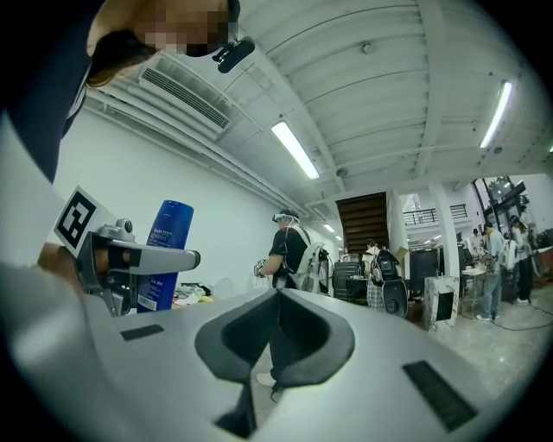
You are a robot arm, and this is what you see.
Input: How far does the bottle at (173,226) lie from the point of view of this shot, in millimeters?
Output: 146
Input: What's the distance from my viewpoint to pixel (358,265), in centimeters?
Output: 256.6
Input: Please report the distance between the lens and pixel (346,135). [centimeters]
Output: 163.1
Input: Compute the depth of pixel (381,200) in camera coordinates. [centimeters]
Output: 286.9
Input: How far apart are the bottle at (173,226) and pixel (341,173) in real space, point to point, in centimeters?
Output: 232.8
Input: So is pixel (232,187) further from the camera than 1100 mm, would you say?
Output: yep
